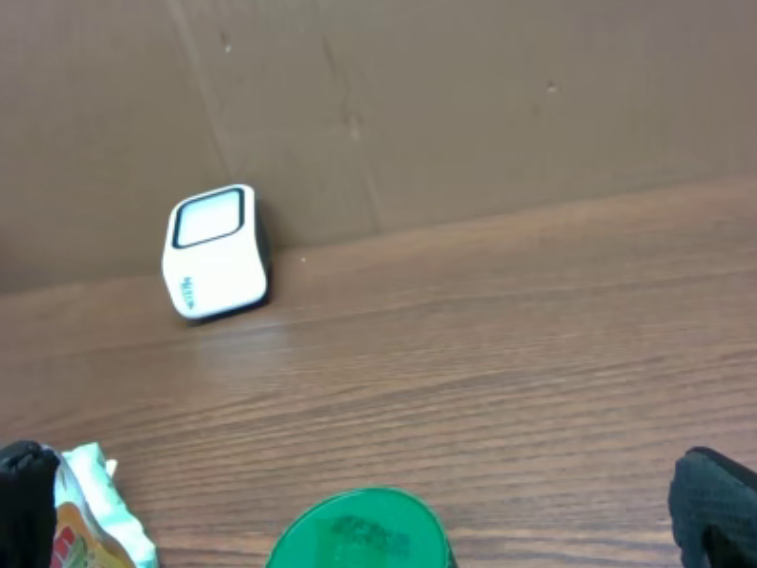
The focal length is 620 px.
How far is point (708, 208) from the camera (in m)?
0.527
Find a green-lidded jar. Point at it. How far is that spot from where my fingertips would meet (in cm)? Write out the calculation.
Where the fingertips would meet: pixel (376, 476), depth ≈ 9.5 cm
Green-lidded jar: pixel (365, 546), depth ≈ 20.9 cm
Forward = object depth − fingertip depth = 20.9 − 9.5 = 11.4 cm
Right of the fingertips ≈ -0.4 cm
Down from the fingertips ≈ 6.6 cm
Total distance = √(forward² + right² + down²) = √(11.4² + (-0.4)² + 6.6²) = 13.2 cm
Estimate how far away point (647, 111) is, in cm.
55.5
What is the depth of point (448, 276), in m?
0.539
